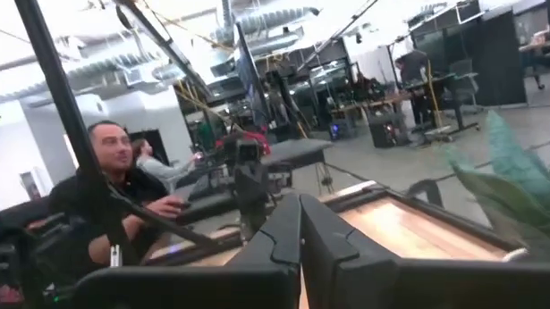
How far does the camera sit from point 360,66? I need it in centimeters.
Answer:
About 552.4cm
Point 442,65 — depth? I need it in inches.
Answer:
About 195.6in
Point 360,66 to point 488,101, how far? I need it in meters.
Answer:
About 2.192m
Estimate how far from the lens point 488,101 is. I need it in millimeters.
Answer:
About 4811mm
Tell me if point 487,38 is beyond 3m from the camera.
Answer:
Yes
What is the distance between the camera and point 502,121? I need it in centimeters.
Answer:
About 32.3cm
